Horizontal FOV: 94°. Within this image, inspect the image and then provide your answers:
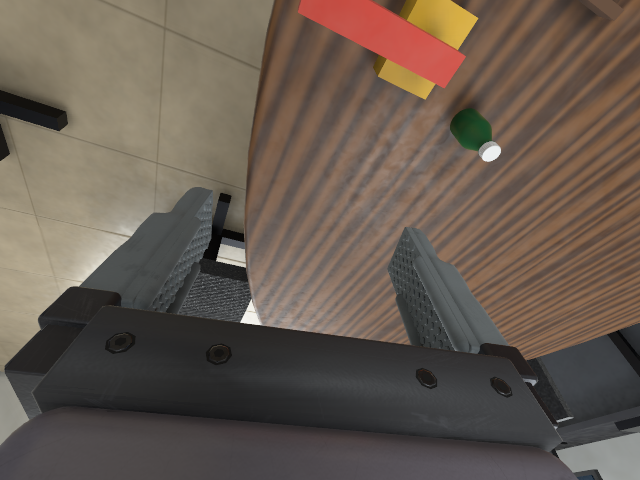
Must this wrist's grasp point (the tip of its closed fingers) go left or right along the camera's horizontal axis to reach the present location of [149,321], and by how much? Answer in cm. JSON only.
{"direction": "left", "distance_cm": 2.8}

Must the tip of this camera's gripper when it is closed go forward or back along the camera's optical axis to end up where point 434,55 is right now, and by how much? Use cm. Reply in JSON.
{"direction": "forward", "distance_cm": 24.7}

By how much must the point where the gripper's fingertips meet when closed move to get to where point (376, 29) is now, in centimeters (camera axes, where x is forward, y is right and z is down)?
(22.3, 7.7, -26.1)

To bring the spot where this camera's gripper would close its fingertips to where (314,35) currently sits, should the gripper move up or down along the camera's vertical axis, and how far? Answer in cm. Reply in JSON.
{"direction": "up", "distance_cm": 34.1}

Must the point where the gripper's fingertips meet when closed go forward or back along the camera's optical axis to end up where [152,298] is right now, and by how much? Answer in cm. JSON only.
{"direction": "back", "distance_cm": 7.2}

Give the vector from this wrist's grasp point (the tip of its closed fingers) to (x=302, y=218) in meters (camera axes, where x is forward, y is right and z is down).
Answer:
(0.643, -0.040, -0.053)

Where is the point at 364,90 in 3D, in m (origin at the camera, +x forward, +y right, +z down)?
(0.571, 0.085, -0.285)

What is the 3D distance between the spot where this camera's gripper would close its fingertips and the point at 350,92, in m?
0.508

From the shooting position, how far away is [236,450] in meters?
0.044

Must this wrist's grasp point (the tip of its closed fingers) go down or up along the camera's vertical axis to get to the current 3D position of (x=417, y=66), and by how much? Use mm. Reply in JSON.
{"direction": "up", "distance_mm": 233}

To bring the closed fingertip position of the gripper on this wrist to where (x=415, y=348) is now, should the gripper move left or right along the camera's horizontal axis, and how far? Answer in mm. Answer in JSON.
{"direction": "right", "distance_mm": 29}

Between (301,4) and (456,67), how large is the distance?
0.727 feet

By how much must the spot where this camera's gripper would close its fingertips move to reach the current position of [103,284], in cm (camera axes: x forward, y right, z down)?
(-7.6, -5.0, 1.5)

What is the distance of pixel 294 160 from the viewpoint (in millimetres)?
672

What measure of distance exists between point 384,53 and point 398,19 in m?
0.038

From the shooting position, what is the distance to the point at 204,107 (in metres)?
1.298

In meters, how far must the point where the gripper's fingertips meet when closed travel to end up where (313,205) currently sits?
0.619

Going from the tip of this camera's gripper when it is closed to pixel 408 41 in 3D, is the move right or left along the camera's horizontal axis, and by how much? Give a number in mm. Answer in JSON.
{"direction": "right", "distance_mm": 121}

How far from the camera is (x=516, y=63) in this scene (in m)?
0.550
